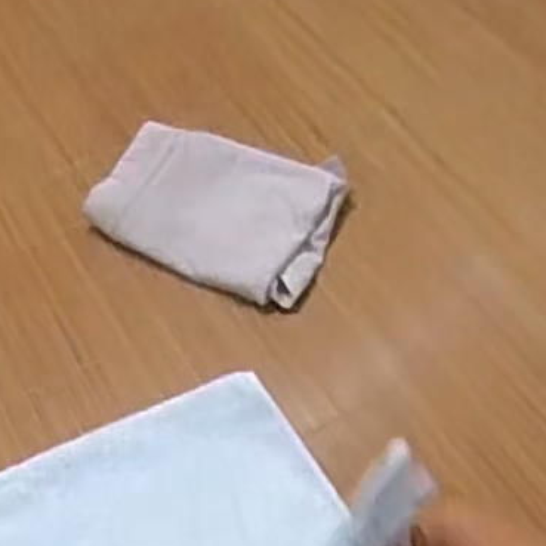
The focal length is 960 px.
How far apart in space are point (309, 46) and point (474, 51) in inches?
5.44

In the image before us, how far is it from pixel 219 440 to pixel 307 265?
0.523 ft

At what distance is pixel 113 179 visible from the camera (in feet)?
2.296

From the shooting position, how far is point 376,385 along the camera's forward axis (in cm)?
59.7

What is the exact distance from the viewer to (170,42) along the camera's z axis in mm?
846

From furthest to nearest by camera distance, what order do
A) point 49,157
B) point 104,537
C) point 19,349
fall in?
point 49,157, point 19,349, point 104,537

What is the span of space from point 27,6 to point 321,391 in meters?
0.504

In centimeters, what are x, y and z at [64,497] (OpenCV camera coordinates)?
(-11.9, 12.8, 52.9)

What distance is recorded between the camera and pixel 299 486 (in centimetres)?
53.0

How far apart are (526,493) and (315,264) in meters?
0.212

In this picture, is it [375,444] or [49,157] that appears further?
[49,157]

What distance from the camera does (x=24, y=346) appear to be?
624 millimetres

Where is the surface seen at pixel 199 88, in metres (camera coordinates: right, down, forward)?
(-0.062, -0.150, 0.805)

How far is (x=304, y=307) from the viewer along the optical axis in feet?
2.097

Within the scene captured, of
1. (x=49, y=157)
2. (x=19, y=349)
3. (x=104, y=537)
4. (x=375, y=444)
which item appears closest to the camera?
(x=104, y=537)

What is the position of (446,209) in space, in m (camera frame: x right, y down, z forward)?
(0.124, -0.044, 0.704)

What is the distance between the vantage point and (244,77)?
2.665 ft

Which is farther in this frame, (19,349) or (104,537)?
(19,349)

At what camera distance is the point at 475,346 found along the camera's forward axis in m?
0.617

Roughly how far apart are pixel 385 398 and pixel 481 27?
1.372 ft

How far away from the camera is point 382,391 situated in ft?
1.947

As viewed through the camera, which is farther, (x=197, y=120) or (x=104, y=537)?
(x=197, y=120)
